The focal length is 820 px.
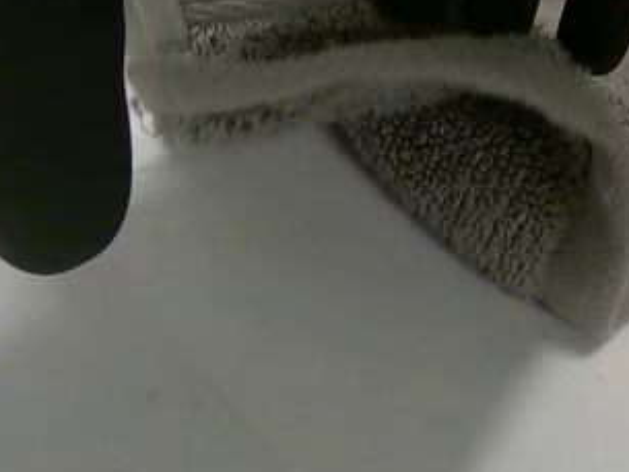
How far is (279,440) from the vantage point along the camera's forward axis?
134 millimetres

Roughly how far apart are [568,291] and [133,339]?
0.313ft

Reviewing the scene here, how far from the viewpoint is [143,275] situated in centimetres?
14.3

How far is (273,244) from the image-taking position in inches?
6.27

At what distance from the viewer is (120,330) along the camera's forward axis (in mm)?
135

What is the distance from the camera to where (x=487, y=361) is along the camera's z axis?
0.164m

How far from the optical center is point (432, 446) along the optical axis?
5.72 inches

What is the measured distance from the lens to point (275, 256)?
15.7cm

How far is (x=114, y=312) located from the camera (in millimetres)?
136

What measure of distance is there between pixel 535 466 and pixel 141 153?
9.6cm

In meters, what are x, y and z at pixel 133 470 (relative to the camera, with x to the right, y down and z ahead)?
(-0.026, 0.034, 0.122)

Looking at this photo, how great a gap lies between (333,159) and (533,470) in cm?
7.7

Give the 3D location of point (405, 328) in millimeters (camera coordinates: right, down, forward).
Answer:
(18, 18, 160)

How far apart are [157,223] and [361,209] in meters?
0.045

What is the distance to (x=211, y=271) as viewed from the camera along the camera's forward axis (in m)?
0.150

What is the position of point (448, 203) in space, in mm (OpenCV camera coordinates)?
(29, -7, 176)

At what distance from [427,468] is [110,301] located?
0.200 feet
